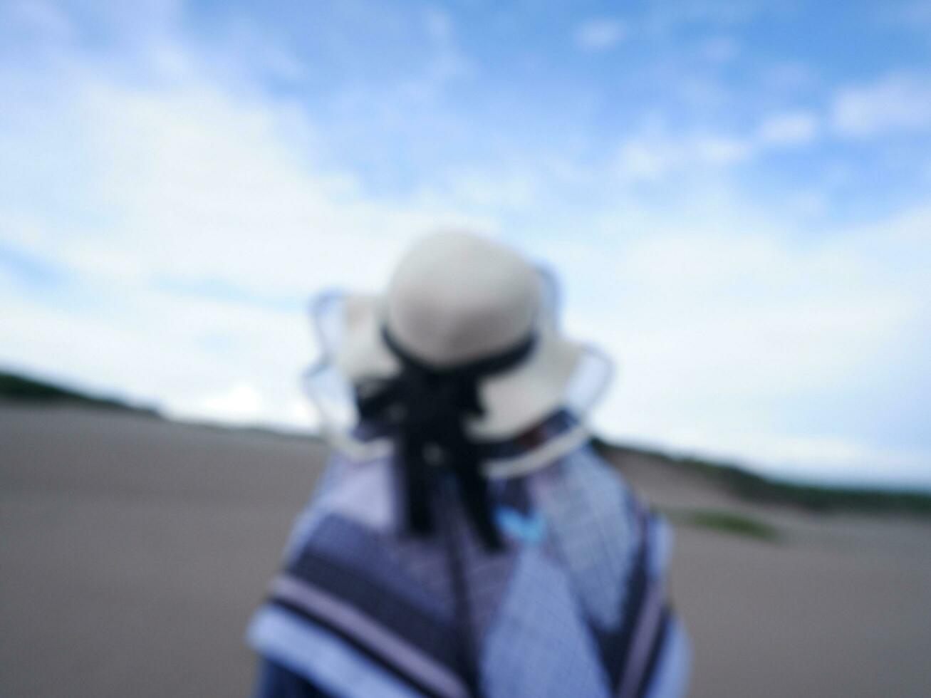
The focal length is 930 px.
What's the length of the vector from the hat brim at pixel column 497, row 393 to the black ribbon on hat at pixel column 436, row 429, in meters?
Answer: 0.11 m
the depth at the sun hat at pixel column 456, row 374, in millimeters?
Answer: 1184 mm
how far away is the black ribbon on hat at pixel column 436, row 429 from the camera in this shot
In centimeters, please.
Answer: 114 cm
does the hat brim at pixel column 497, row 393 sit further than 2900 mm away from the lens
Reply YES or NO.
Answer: NO
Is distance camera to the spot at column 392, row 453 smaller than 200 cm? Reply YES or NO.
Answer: YES
